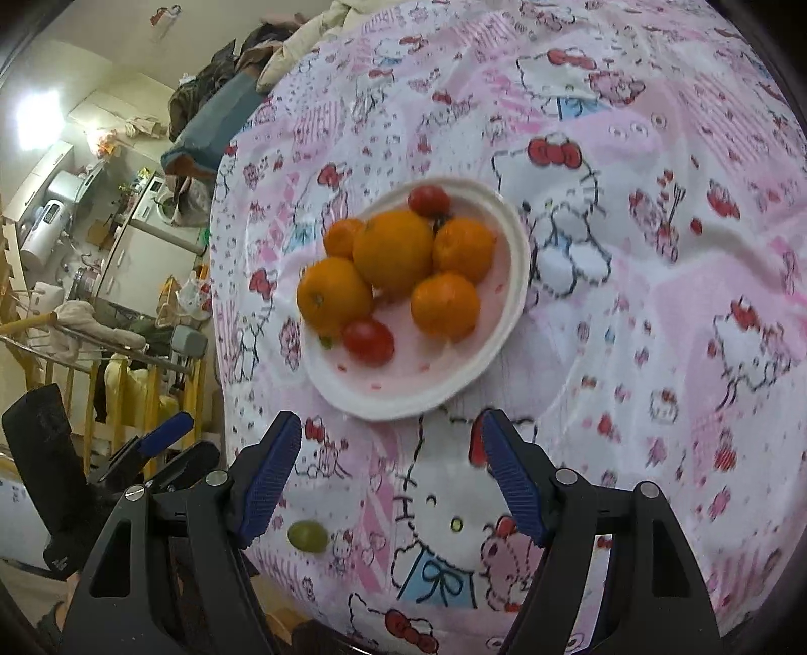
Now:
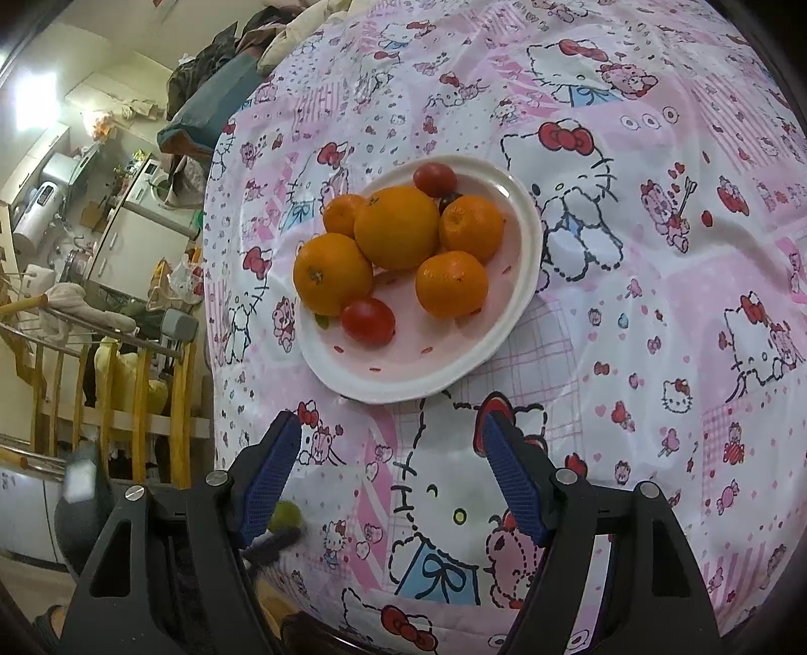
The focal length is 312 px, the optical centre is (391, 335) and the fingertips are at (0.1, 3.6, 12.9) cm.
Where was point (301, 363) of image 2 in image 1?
[307, 382]
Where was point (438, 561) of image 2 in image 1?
[437, 567]
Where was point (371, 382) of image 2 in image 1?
[372, 399]
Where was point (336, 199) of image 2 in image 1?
[336, 223]
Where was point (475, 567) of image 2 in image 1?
[471, 572]
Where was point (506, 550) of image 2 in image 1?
[499, 556]
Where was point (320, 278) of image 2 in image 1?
[322, 302]
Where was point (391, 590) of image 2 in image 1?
[394, 594]
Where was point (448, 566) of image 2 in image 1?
[446, 571]
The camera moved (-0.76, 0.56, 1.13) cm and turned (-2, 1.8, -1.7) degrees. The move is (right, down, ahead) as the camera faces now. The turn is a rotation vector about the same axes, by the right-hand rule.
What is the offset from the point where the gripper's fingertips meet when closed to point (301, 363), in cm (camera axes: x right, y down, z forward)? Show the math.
In image 1: (307, 382)
Lens distortion: small
Corrected for the turn = (307, 382) rotated by (2, -1.8, 1.7) degrees = (296, 369)
Shift in y = 369 - 363 = 6 px, too small to triangulate
Estimated depth ~ 26.3 cm
Right of the camera ~ -7.8 cm
Down from the camera ~ 2.4 cm
From the fingertips = (right, down, depth) - fingertips = (-7.8, 2.4, 26.3) - (0.1, 3.6, 12.9) = (-7.9, -1.2, 13.4) cm
Between the fingers? no
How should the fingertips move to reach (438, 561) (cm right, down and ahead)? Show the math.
In image 1: (437, 567)
Lens distortion: significant, but it mostly cancels in the depth
Corrected for the turn = (437, 567) rotated by (2, -1.8, 1.7) degrees = (419, 551)
Shift in x = 419 - 438 = -19 px
Pixels from centre = 419 - 391 = 28 px
Depth = (focal length * move right - pixels from centre * move ahead) / shift = (312 * (-0.76) - 28 * 1.13) / (-19) = (-237.12 - 31.64) / (-19) = -268.76 / (-19) = 14.1 cm
Right of the camera ~ 2.7 cm
Down from the camera ~ 12.8 cm
From the fingertips = (right, down, depth) - fingertips = (2.7, 12.8, 14.1) - (0.1, 3.6, 12.9) = (2.6, 9.2, 1.2) cm
Between the fingers? no
